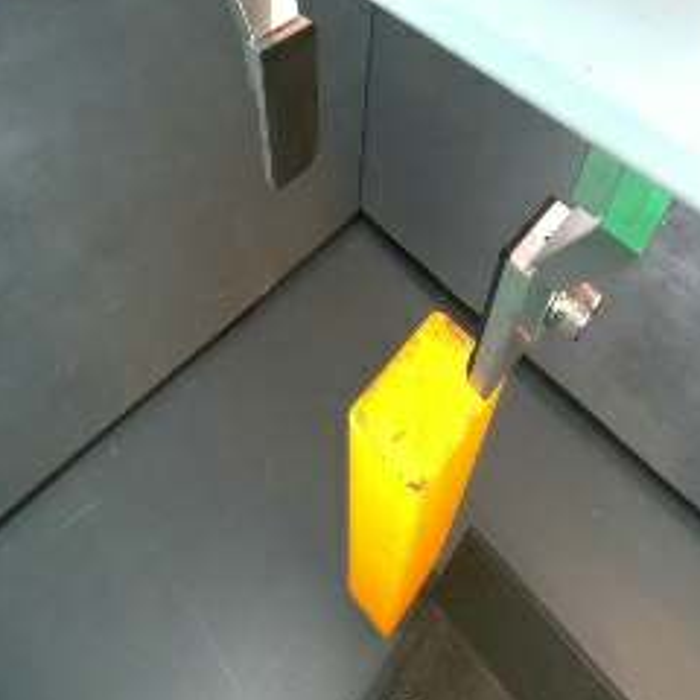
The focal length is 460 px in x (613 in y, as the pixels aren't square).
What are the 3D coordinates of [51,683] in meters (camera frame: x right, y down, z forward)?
(-0.163, 0.136, 0.247)

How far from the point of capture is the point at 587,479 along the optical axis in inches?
11.91

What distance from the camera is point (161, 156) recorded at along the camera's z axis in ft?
1.051

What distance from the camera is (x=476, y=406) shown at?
0.149 m

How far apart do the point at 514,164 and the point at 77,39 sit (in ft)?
0.984

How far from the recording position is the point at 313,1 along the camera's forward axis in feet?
1.106

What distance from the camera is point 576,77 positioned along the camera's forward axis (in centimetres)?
6.5

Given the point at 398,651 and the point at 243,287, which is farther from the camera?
the point at 243,287

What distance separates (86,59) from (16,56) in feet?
0.123

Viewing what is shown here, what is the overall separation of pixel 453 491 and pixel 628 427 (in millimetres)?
189

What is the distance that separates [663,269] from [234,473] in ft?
0.973

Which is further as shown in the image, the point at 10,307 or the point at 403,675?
the point at 10,307

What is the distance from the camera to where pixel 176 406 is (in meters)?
0.326

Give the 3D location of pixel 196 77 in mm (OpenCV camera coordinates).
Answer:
(-111, -149, 329)

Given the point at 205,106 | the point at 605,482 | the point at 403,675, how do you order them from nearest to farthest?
the point at 403,675
the point at 605,482
the point at 205,106

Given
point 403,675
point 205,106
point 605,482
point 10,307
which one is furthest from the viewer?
point 205,106

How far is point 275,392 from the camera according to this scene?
33.3cm

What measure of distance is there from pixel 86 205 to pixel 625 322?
363 millimetres

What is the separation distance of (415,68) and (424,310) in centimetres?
14.2

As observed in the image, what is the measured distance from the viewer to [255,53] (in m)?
0.121

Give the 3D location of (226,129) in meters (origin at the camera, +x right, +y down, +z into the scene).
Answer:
(-0.093, -0.125, 0.342)

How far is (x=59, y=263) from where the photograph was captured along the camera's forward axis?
0.292 metres
